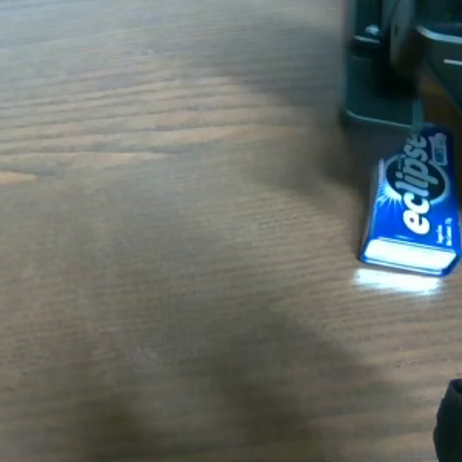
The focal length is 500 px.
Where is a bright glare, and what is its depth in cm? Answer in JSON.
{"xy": [377, 280], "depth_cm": 22.9}
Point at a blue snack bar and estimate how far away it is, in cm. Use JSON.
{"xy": [411, 240], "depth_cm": 21.2}
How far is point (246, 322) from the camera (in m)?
0.22
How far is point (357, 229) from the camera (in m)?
0.25
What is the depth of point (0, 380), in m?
0.21
